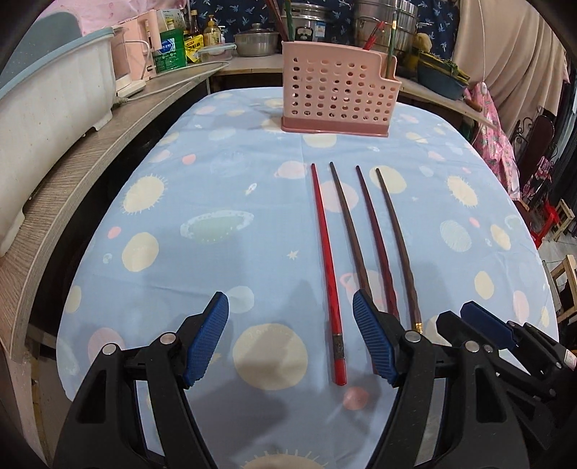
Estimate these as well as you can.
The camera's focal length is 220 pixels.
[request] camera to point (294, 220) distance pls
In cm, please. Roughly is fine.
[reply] 22
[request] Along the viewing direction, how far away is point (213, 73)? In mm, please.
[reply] 450
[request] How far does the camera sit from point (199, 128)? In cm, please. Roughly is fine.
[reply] 34
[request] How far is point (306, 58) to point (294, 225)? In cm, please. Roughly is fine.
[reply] 23
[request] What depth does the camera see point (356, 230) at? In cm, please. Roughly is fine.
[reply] 21
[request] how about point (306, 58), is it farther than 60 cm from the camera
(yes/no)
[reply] No
